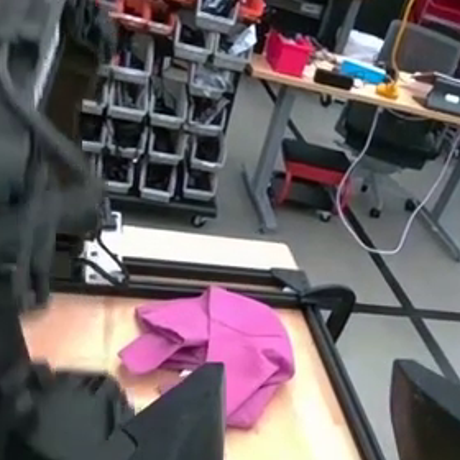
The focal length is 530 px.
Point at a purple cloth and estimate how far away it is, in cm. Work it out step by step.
Pixel: (217, 327)
Opposite edges: (140, 307), (281, 383)
Apparent span = √((281 - 140)² + (383 - 307)²) = 160 px
True span ≈ 22.1 cm
Distance = focal length · true span / apparent span = 530 · 22.1 / 160 = 73.2 cm
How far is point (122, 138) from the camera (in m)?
2.300
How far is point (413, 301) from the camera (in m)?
2.590
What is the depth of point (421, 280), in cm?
279.6
